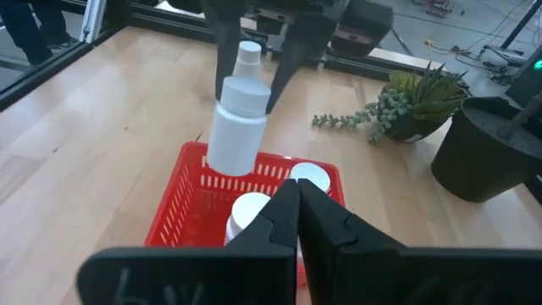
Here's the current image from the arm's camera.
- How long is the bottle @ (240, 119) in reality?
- About 7.8 centimetres
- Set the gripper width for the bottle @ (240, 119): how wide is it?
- About 4.0 centimetres
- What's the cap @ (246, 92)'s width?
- About 3.3 centimetres
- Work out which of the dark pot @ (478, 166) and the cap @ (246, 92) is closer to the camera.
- The cap
